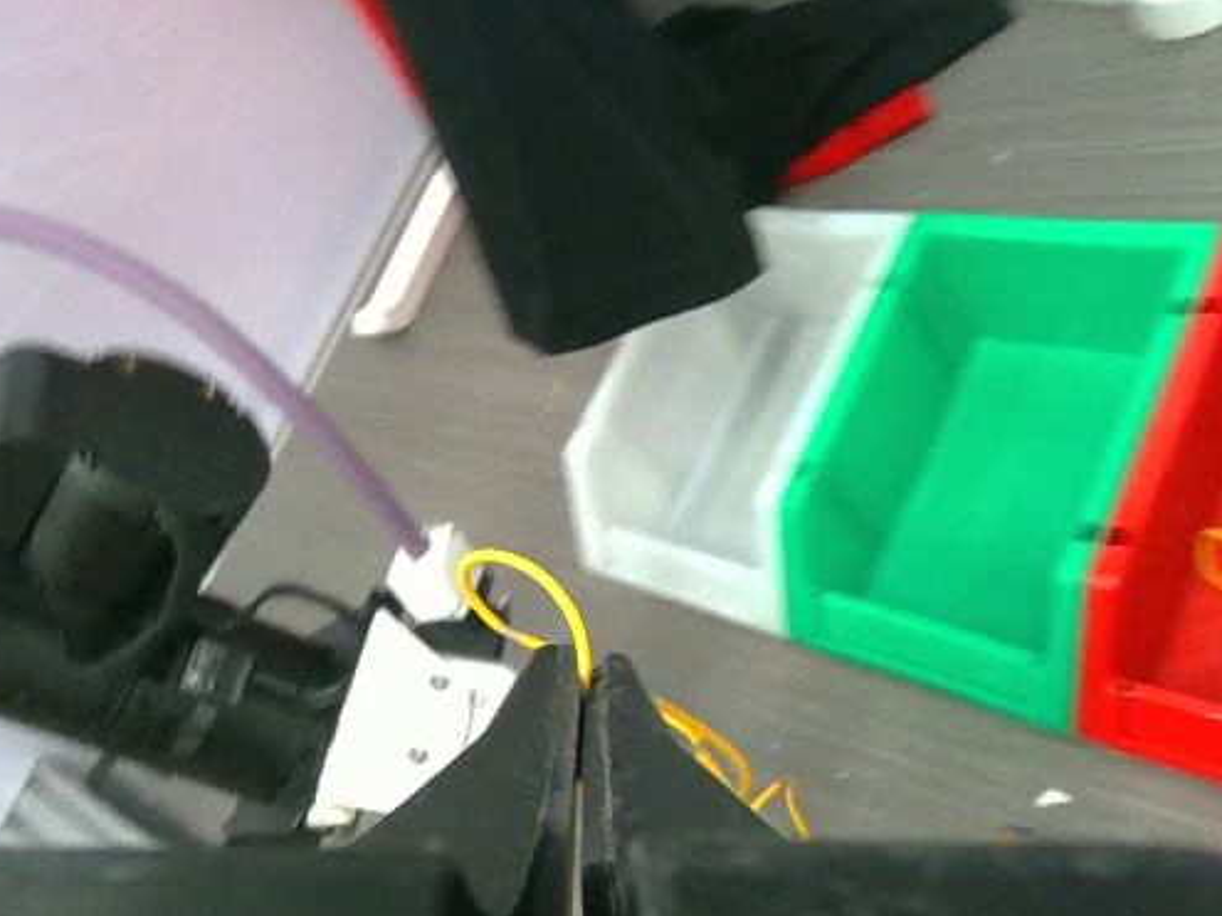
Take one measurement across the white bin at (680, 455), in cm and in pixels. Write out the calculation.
Real span ≈ 18.2 cm
Edge pixels: (658, 593), (775, 210)
Span in pixels = √((775 - 658)² + (593 - 210)²) = 400 px
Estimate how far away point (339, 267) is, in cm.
90.6
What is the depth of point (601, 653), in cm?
53.6
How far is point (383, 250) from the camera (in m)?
0.813
